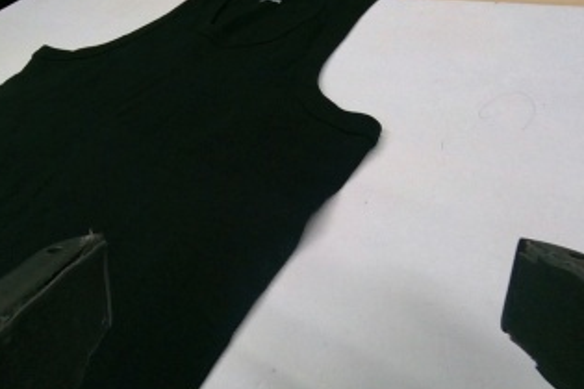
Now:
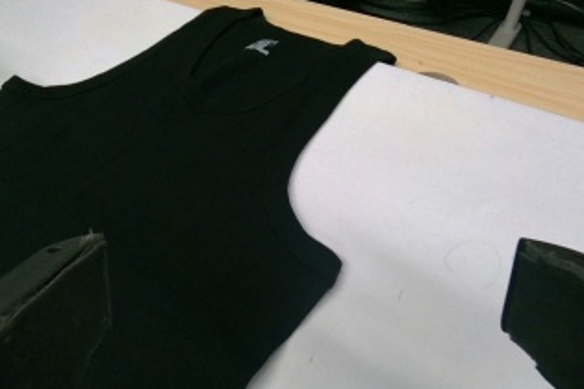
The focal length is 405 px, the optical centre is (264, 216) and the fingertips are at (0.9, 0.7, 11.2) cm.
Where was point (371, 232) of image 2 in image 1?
[405, 104]
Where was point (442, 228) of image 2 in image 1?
[471, 93]
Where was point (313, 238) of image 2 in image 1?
[350, 112]
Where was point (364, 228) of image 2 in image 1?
[397, 103]
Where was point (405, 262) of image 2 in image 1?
[441, 120]
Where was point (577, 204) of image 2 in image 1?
out of view
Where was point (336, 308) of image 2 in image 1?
[381, 162]
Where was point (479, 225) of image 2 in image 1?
[507, 86]
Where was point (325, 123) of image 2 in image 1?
[345, 39]
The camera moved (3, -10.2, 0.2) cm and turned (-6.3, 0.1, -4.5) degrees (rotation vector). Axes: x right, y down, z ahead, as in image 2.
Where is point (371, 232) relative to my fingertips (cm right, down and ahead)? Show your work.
Match in image 1: (405, 104)
Lens distortion: small
Without the rotation = (405, 104) rotated by (6.3, -0.1, 4.5) degrees = (420, 67)
Shift in y = 67 - 232 = -165 px
Pixels from centre = 67 - 216 = -149 px
Depth = (focal length * move down - pixels from centre * move ahead) / shift = (405 * (-10.2) - (-149) * 0.2) / (-165) = (-4131 - (-29.8)) / (-165) = -4101.2 / (-165) = 24.9 cm
Right of the camera = (x - centre x) * depth / focal length = (371 - 264) * 24.9 / 405 = 6.6 cm
Down from the camera = (y - centre y) * depth / focal length = (232 - 216) * 24.9 / 405 = 1.0 cm
From the fingertips = (right, down, depth) - fingertips = (6.6, 1.0, 24.9) - (0.9, 0.7, 11.2) = (5.7, 0.3, 13.7) cm
Would the fingertips close on that exact spot? no
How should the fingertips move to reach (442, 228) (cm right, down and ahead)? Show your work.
Match in image 1: (471, 93)
Lens distortion: small
Without the rotation = (471, 93) rotated by (6.3, -0.1, 4.5) degrees = (489, 60)
Shift in y = 60 - 228 = -168 px
Pixels from centre = 60 - 216 = -156 px
Depth = (focal length * move down - pixels from centre * move ahead) / shift = (405 * (-10.2) - (-156) * 0.2) / (-168) = (-4131 - (-31.2)) / (-168) = -4099.8 / (-168) = 24.4 cm
Right of the camera = (x - centre x) * depth / focal length = (442 - 264) * 24.4 / 405 = 10.7 cm
Down from the camera = (y - centre y) * depth / focal length = (228 - 216) * 24.4 / 405 = 0.7 cm
From the fingertips = (right, down, depth) - fingertips = (10.7, 0.7, 24.4) - (0.9, 0.7, 11.2) = (9.8, 0.0, 13.2) cm
Would the fingertips close on that exact spot? no
